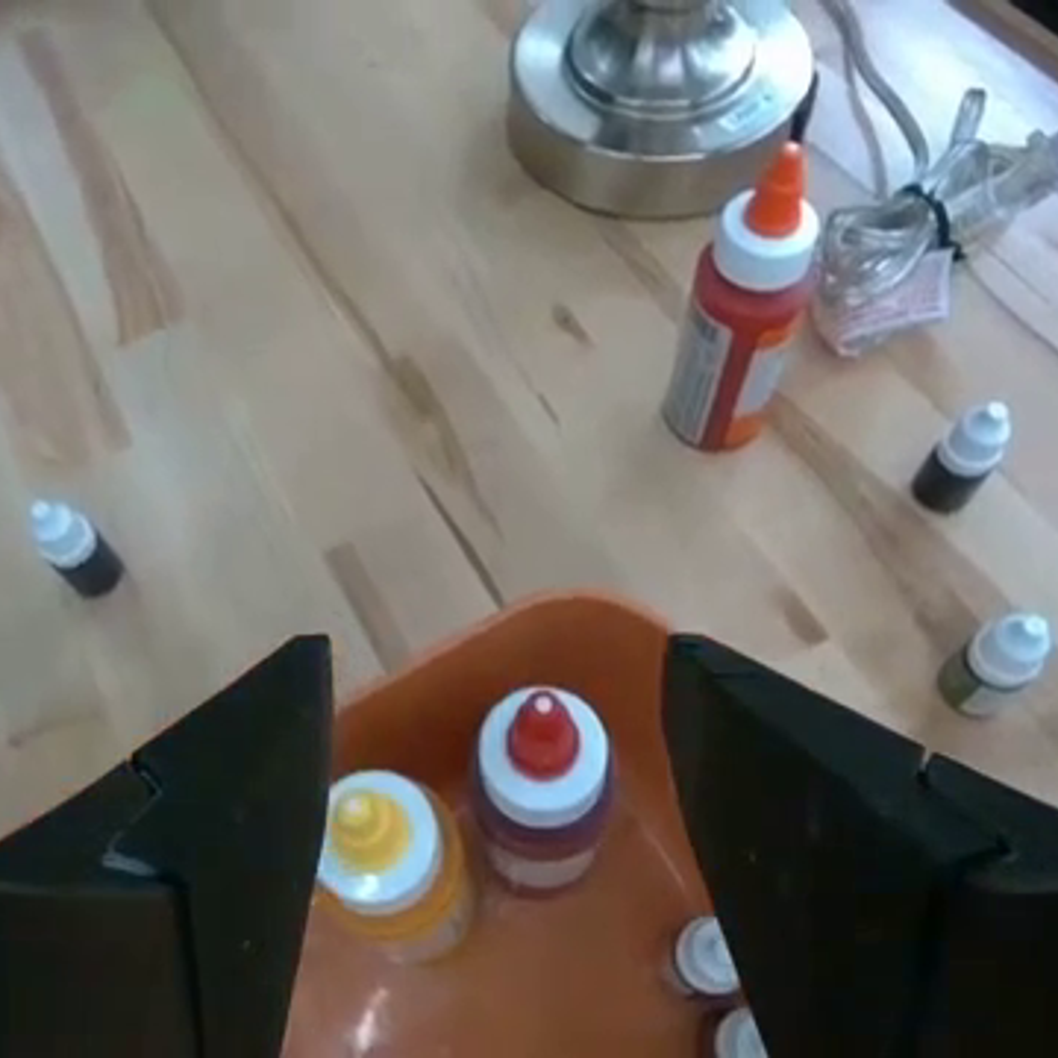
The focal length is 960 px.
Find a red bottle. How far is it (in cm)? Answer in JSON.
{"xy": [756, 277], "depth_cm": 27.1}
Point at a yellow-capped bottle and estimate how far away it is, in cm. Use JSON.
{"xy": [389, 877], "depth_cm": 19.1}
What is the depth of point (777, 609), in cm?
31.4
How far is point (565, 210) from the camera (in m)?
0.408
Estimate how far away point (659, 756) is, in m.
0.269
